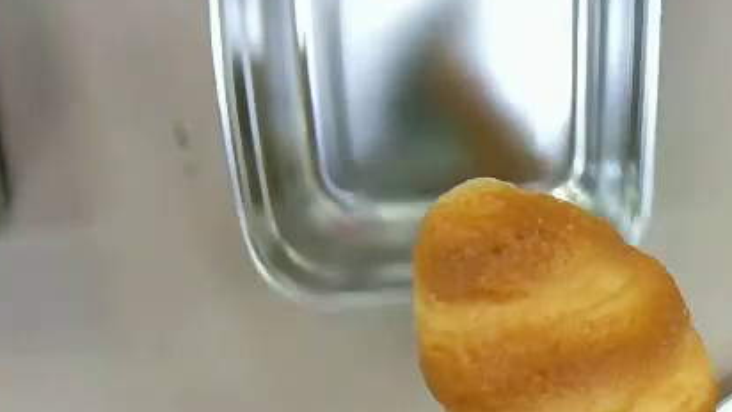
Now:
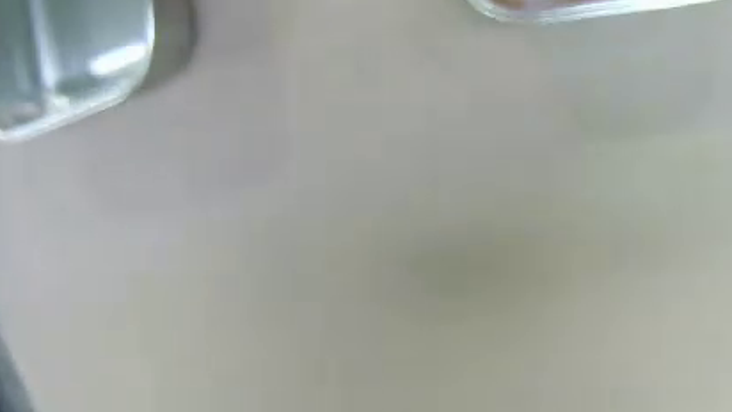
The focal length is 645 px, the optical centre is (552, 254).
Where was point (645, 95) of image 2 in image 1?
hidden
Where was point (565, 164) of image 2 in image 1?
[390, 374]
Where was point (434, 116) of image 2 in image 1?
[254, 317]
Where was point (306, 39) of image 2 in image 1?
[119, 222]
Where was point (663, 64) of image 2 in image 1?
hidden
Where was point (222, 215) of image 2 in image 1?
[57, 370]
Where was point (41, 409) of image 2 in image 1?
out of view
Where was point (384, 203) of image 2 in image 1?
[209, 387]
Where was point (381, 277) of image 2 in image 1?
out of view
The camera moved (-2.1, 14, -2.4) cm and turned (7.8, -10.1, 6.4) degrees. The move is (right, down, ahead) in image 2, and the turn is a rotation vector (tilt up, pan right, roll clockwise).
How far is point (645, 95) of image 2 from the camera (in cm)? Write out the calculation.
In image 1: hidden, so can't triangulate
Estimated depth ~ 29.5 cm
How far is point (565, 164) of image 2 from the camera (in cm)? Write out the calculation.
In image 1: (390, 374)
Lens distortion: small
Without the rotation = (390, 374) rotated by (-7.8, 10.1, -6.4) degrees = (522, 475)
Parallax in y = 475 - 164 = 311 px
Pixels from centre = 475 - 254 = 221 px
Depth = (focal length * move down - pixels from centre * move ahead) / parallax = (645 * 14 - 221 * (-2.4)) / 311 = (9030 - (-530.4)) / 311 = 9560.4 / 311 = 30.7 cm
